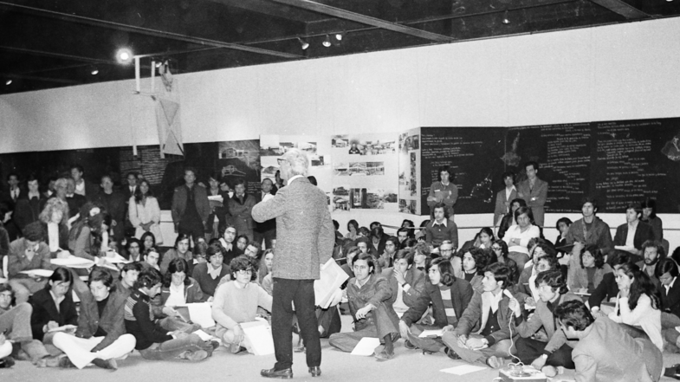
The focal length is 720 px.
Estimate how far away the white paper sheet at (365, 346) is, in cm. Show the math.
Opposite edges: (350, 354), (379, 340)
True size ≈ 28.4 cm
Size in the image = √((379 - 350)² + (354 - 340)²) = 32 px
Distance = focal length × true size / size in the image = 720 × 28.4 / 32 = 639.0 cm
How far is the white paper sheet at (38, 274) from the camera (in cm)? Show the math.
Opposite edges: (20, 272), (52, 273)
True size ≈ 34.1 cm
Size in the image = √((52 - 20)² + (273 - 272)²) = 32 px
Distance = focal length × true size / size in the image = 720 × 34.1 / 32 = 767.2 cm
